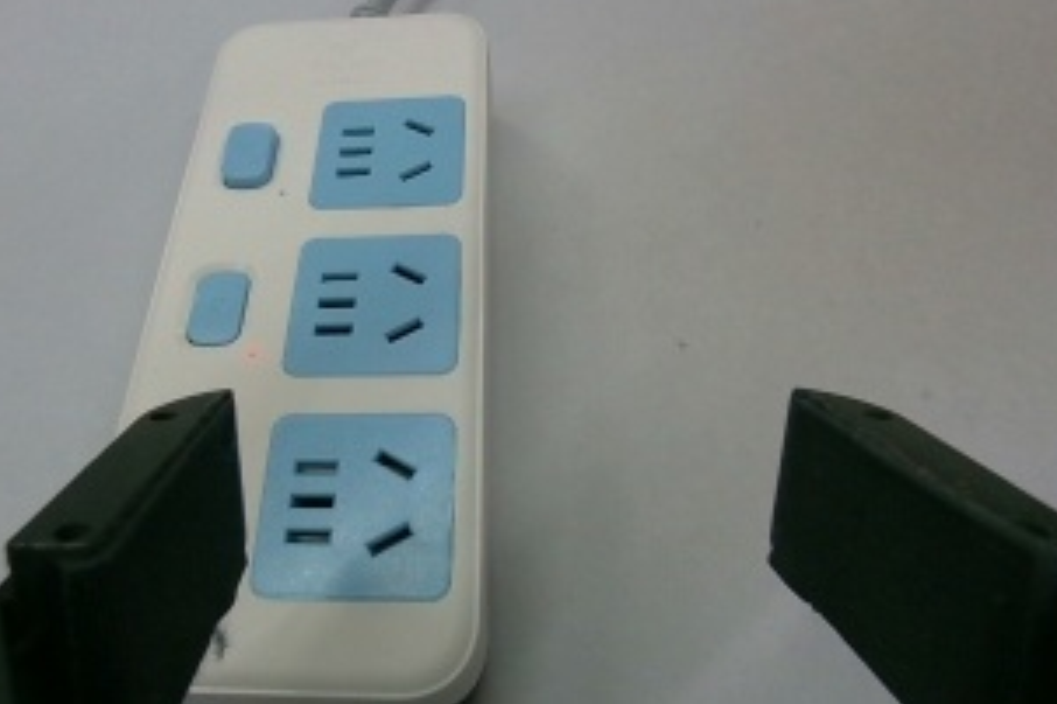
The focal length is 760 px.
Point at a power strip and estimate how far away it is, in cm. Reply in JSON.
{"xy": [313, 313], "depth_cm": 15.5}
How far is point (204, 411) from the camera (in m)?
0.088
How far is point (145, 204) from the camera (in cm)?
21.4
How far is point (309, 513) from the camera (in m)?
0.136
